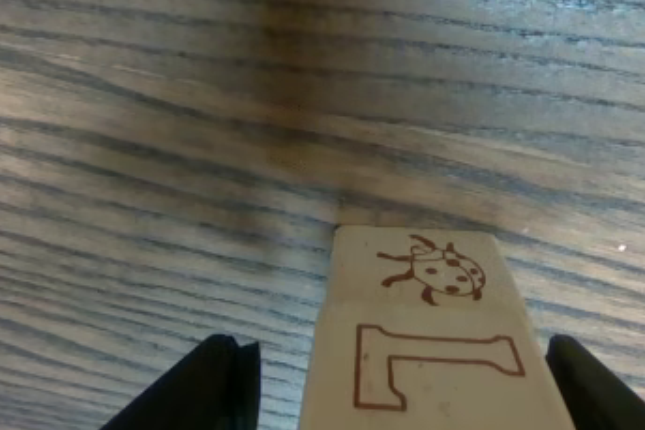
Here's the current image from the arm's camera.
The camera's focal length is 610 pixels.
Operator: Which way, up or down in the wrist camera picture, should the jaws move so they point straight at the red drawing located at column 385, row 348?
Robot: Move the hand up.
